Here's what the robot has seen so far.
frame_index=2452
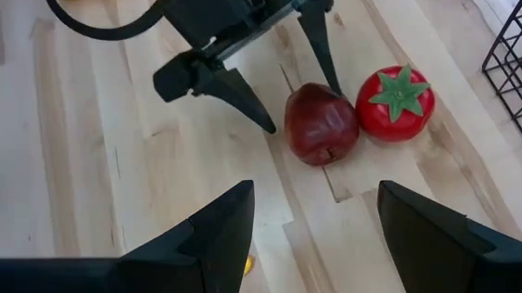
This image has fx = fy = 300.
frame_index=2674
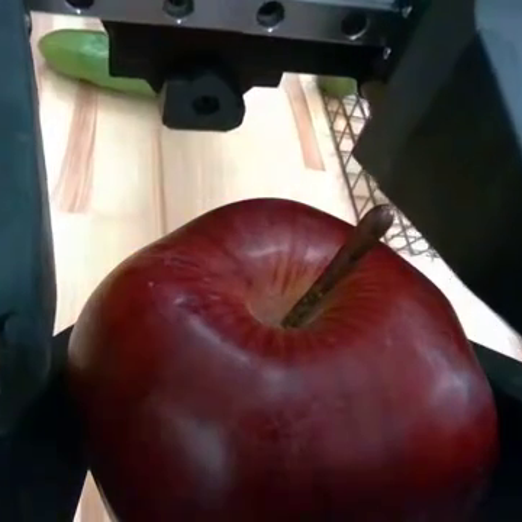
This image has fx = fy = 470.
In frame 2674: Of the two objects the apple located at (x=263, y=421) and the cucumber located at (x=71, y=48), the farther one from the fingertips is the cucumber.
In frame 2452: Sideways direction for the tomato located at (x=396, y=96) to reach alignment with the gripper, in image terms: left.
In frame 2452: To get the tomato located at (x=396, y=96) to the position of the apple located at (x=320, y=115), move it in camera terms 6 centimetres left, 2 centimetres down and 1 centimetre forward.
